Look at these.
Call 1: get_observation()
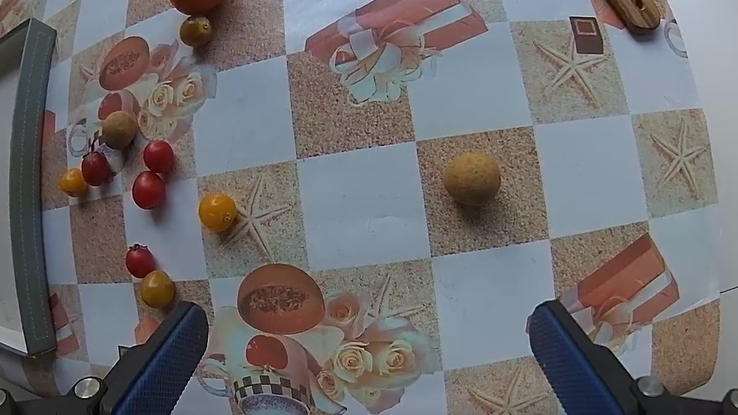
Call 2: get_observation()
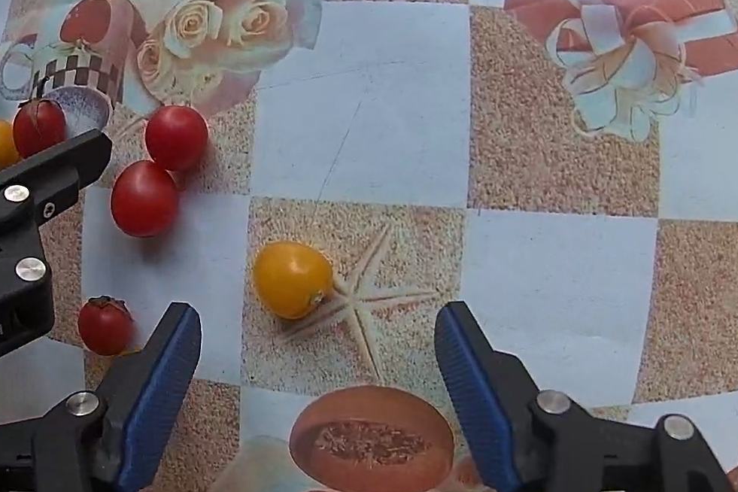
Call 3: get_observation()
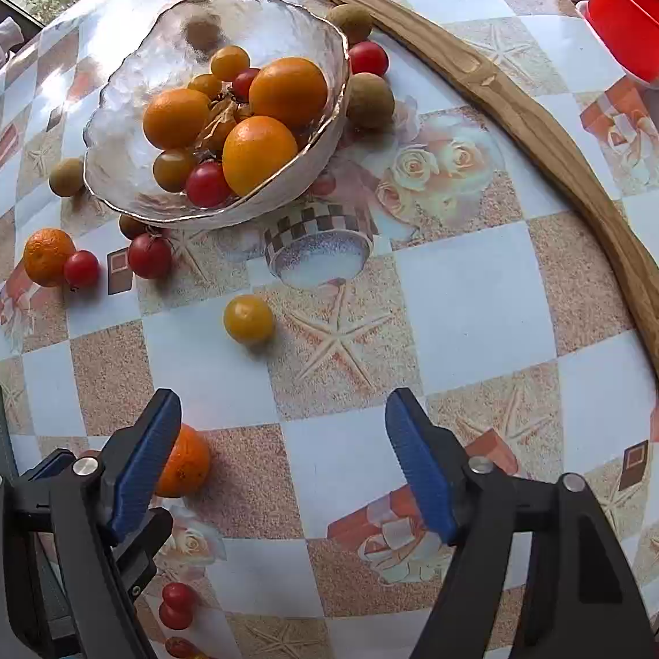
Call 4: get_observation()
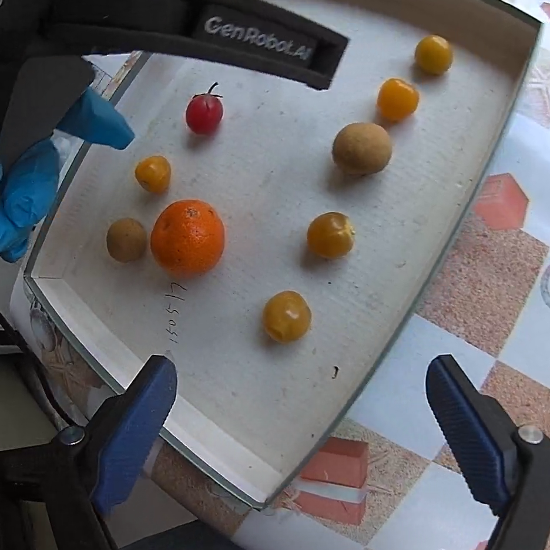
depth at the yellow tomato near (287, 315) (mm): 162
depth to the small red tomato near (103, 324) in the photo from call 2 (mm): 135
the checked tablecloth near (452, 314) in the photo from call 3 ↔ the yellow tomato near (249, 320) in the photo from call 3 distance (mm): 86
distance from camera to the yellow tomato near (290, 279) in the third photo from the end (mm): 123
